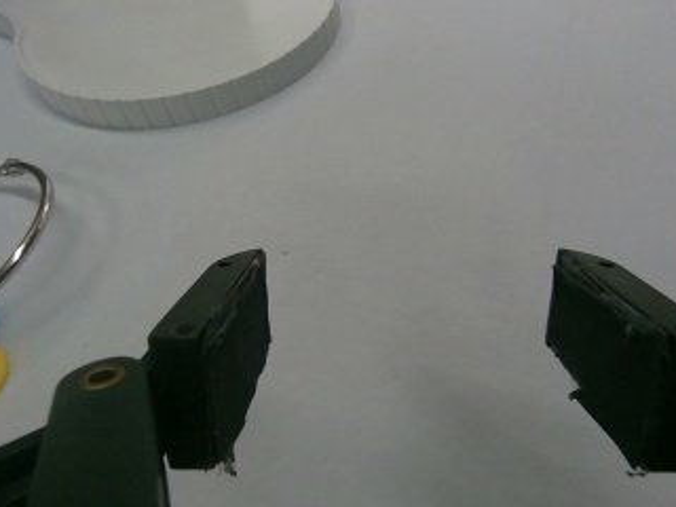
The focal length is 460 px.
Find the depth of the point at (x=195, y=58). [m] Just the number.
0.221

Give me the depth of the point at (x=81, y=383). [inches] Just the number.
2.6

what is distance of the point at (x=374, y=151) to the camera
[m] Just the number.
0.192

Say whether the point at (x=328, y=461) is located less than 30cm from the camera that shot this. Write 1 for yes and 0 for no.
1

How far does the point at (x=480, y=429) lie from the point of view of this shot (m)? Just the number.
0.126

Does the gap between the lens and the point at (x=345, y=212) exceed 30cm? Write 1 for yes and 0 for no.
0

